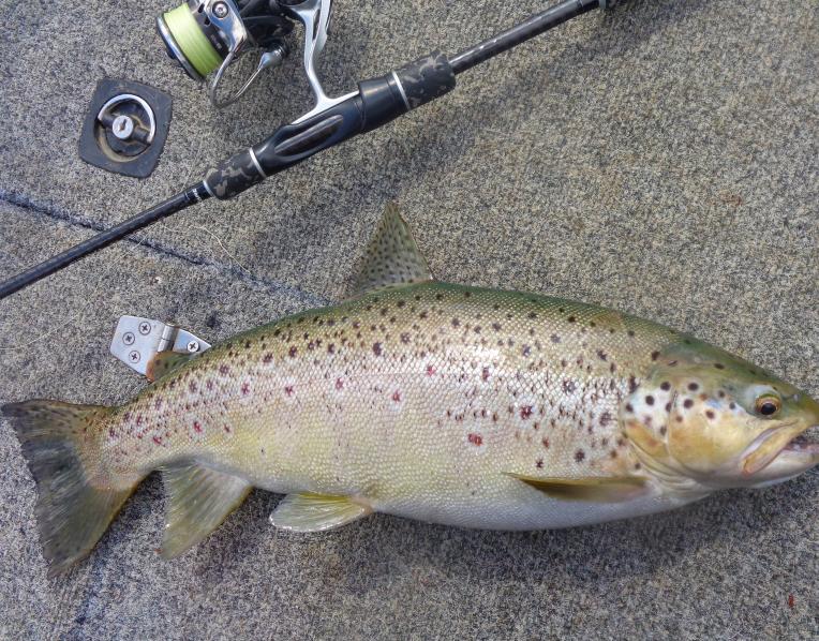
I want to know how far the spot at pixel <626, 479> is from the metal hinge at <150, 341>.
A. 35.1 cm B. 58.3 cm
A. 35.1 cm
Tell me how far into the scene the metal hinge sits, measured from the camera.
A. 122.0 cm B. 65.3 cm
B. 65.3 cm
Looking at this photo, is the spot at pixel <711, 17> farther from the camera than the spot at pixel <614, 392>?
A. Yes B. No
A. Yes
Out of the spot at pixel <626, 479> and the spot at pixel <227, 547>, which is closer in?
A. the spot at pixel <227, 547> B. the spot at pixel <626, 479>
B. the spot at pixel <626, 479>
